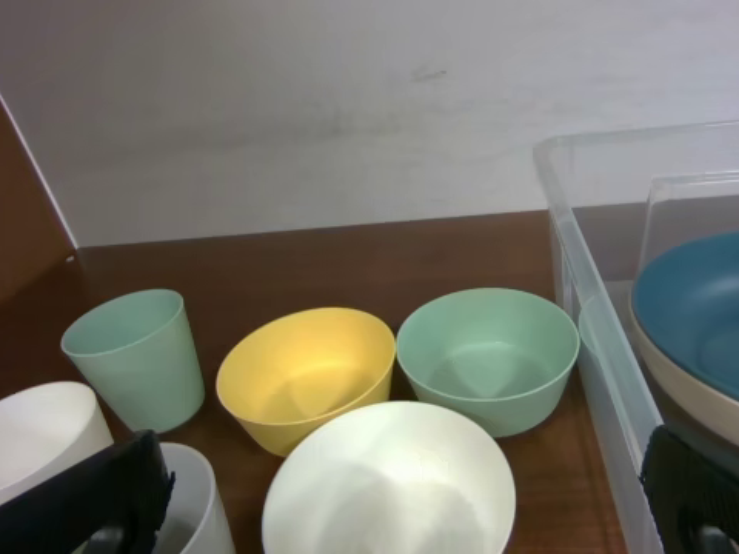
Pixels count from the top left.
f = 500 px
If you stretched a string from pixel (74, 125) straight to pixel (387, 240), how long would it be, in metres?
approx. 0.420 metres
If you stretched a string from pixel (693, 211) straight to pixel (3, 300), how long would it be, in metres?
approx. 0.739 metres
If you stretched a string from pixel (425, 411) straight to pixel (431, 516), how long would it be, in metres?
approx. 0.055 metres
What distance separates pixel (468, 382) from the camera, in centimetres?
approx. 35.6 centimetres
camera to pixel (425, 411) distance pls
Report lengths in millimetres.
approx. 279 millimetres
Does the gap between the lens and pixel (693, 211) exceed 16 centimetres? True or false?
true
